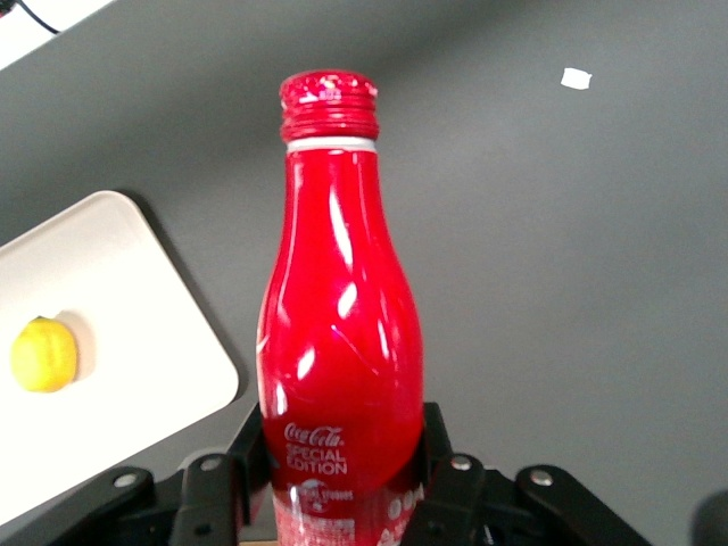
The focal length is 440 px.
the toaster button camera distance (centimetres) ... not in the image
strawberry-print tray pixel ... strawberry-print tray not found
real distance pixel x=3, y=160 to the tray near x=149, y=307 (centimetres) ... 21.7
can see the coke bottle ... yes
